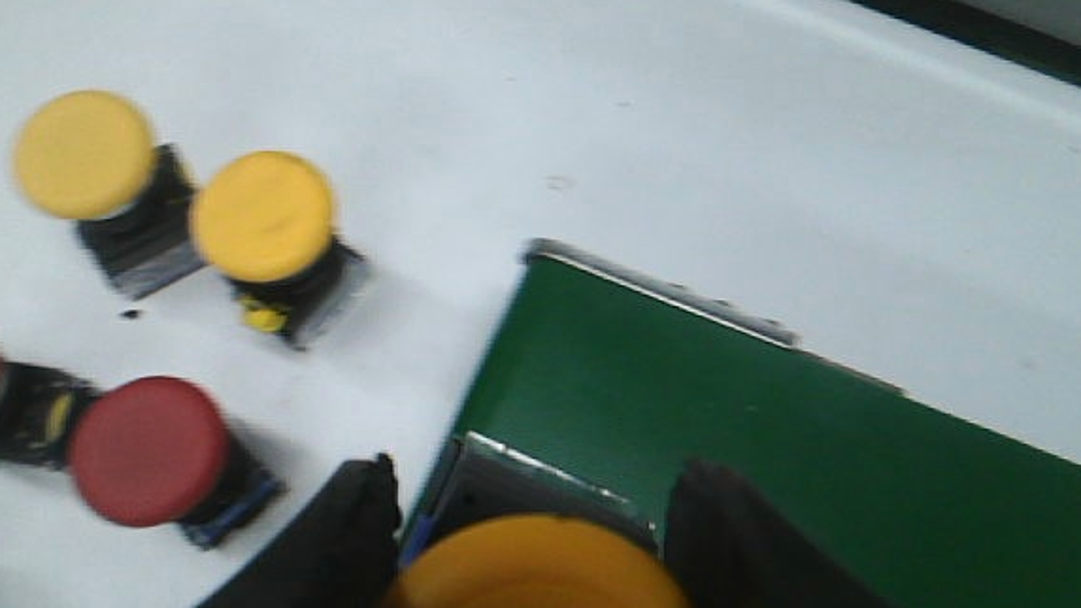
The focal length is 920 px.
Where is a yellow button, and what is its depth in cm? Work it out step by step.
Location: (85, 148)
Edge pixels: (14, 154), (155, 154)
Apparent size = 155 - 14 = 141 px
Real size: about 3.7 cm
Distance from the camera = focal length * real size / apparent size = 920 * 3.7 / 141 = 24.1 cm
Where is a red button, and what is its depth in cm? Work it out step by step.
Location: (151, 444)
Edge pixels: (117, 388), (182, 517)
Apparent size = sqrt((182 - 117)^2 + (517 - 388)^2) = 144 px
Real size: about 3.7 cm
Distance from the camera = focal length * real size / apparent size = 920 * 3.7 / 144 = 23.6 cm
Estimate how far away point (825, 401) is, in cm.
25.3
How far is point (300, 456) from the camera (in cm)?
30.8
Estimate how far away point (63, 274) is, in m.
0.323
